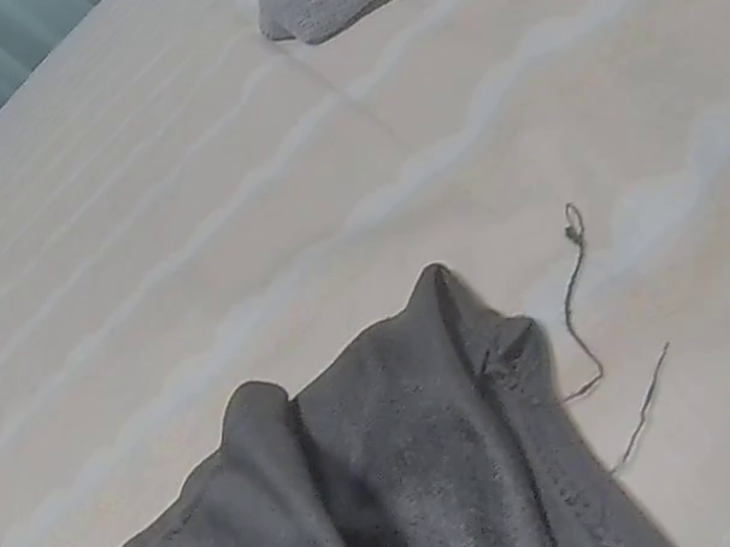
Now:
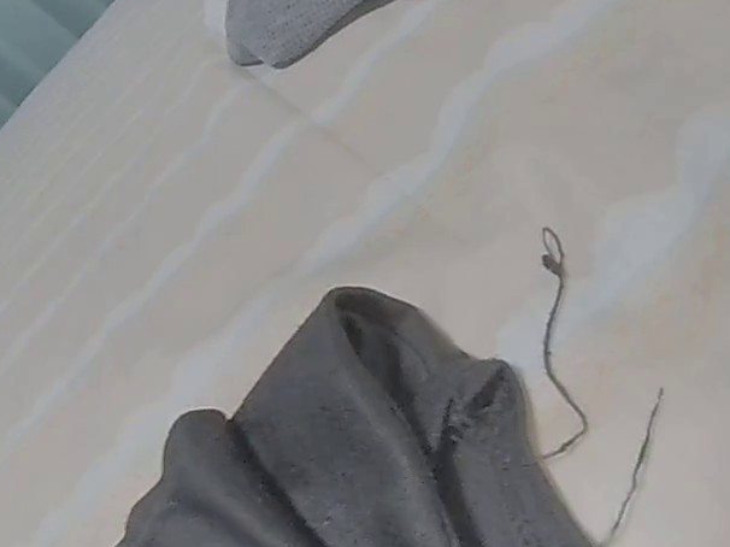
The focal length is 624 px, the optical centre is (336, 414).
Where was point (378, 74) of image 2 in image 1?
[412, 55]
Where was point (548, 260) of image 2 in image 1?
[570, 232]
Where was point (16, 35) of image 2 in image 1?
[30, 0]
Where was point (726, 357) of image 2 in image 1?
[723, 318]
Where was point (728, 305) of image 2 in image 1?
[725, 275]
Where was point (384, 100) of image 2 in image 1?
[418, 81]
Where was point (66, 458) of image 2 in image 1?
[107, 406]
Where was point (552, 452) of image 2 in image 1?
[572, 394]
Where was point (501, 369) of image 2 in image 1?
[529, 325]
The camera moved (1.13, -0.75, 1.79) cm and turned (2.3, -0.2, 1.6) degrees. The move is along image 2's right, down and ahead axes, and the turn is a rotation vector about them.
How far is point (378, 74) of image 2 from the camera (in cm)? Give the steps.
In image 1: (412, 55)
Lens distortion: too large to triangulate
Depth by eye ~ 21.9 cm
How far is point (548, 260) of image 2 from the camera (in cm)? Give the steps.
In image 1: (570, 232)
Lens distortion: too large to triangulate
Depth by eye ~ 13.5 cm
